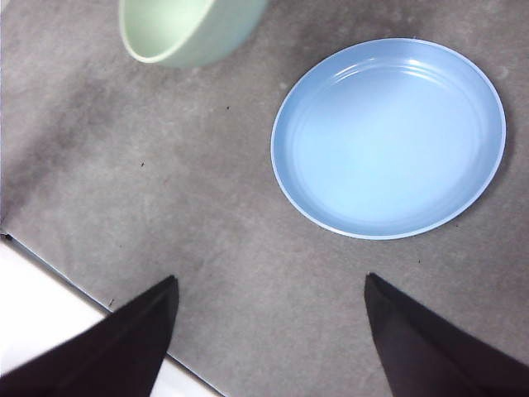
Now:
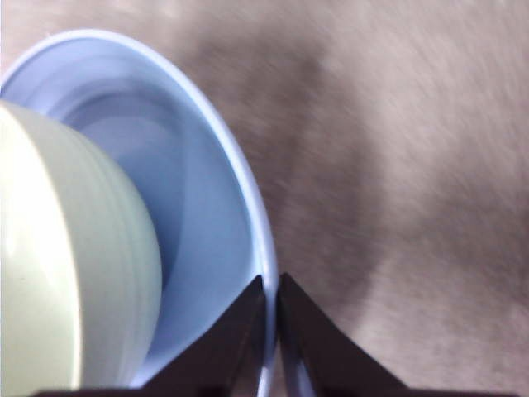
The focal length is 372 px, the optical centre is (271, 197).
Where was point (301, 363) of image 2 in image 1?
on the gripper
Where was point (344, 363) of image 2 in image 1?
on the gripper
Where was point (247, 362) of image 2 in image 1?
on the gripper
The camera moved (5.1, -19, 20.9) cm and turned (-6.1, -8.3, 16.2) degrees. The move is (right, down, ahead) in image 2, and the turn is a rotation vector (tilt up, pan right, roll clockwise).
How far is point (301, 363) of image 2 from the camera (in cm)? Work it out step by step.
Same point in image 1: it moves with the camera, so can't triangulate
Estimated depth ~ 8.1 cm
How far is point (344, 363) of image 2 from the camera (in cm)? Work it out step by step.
Same point in image 1: it moves with the camera, so can't triangulate
Estimated depth ~ 7.3 cm
